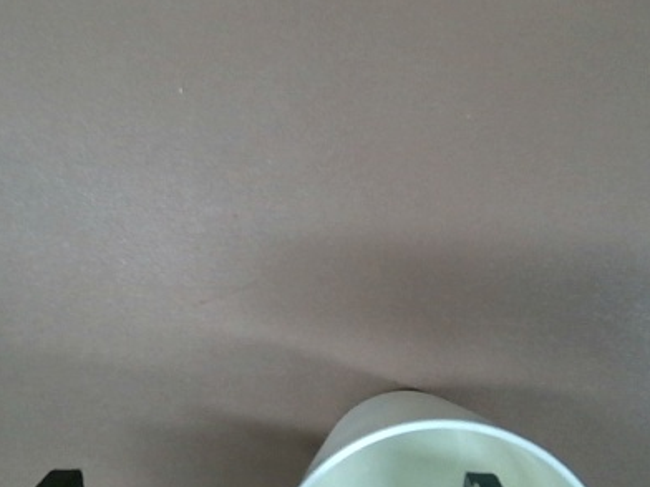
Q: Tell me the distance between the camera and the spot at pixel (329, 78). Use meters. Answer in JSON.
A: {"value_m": 0.222}
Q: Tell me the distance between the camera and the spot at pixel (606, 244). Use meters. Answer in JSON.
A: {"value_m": 0.219}
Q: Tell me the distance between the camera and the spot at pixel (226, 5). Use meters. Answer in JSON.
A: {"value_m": 0.223}
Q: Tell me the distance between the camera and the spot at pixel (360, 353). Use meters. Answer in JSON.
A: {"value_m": 0.220}
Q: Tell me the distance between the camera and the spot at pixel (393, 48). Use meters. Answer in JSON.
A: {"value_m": 0.222}
